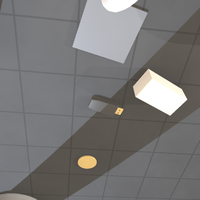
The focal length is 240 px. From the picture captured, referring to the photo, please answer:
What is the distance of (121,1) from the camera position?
0.346ft

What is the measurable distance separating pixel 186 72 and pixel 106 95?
0.080m

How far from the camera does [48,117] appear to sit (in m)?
0.256

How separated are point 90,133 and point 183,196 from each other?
0.191 metres

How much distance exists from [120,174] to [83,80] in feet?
0.511

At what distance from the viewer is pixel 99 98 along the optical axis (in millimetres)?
243

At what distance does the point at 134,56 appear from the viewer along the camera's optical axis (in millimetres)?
216

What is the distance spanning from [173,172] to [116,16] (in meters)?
0.227

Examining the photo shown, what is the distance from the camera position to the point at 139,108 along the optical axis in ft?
0.827

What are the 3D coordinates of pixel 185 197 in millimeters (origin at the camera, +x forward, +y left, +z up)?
(360, -129, -147)

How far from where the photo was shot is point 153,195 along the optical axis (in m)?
0.354

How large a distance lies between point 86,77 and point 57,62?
3.0 cm

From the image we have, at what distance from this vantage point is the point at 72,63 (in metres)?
0.218

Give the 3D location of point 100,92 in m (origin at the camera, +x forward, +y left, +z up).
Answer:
(0.238, -0.001, 0.008)

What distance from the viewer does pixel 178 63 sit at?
0.726 ft

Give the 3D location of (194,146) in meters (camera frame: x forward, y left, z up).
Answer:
(0.291, -0.116, -0.057)

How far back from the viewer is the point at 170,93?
218mm
